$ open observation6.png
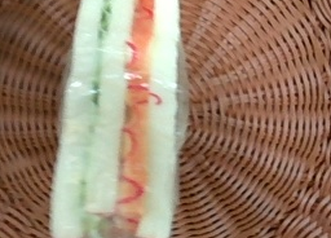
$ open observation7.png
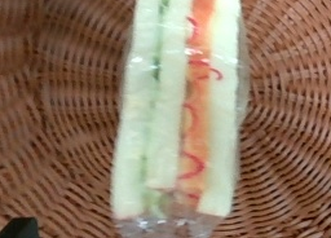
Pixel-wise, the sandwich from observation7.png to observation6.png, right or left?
left
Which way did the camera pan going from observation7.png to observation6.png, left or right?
right
